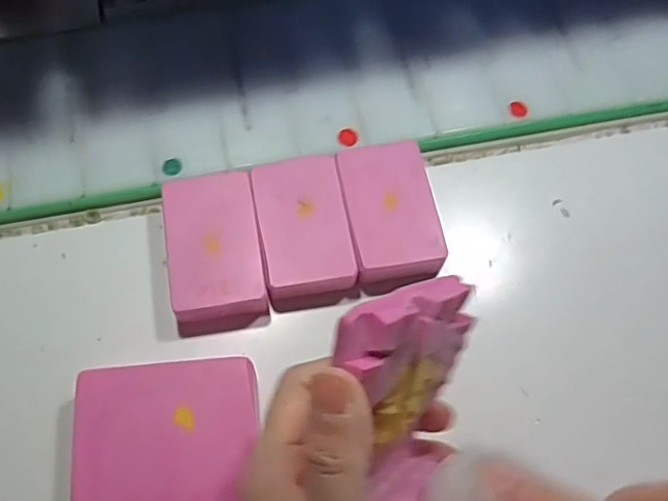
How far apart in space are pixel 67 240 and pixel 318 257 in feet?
0.433

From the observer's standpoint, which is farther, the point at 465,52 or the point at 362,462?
the point at 465,52

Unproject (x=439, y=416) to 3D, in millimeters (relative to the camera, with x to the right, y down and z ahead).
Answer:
(39, 63, 233)

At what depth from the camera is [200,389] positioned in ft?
0.845

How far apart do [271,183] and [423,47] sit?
0.130m

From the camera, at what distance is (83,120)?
0.327 metres

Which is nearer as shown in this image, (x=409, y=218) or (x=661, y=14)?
(x=409, y=218)

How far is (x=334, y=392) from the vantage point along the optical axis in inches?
6.67

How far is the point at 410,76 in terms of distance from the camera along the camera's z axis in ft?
1.145

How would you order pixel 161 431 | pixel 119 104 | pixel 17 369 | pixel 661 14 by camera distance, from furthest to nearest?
pixel 661 14 > pixel 119 104 > pixel 17 369 > pixel 161 431

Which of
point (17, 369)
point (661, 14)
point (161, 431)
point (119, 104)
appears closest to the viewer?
point (161, 431)

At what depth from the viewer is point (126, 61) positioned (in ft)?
1.129

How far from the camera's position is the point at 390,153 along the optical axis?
312 millimetres

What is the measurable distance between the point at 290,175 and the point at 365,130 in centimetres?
5.4

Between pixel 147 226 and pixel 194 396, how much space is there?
101mm

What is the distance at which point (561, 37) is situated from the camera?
0.364m

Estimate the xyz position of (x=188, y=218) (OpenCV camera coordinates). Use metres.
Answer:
(-0.072, -0.016, 0.295)

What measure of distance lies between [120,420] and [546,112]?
0.892ft

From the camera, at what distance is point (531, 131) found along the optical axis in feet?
1.134

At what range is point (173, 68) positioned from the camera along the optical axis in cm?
34.3

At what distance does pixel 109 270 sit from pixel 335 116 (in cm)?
14.6

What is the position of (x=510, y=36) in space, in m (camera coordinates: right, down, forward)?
(0.101, -0.124, 0.365)

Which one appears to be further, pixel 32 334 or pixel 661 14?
pixel 661 14
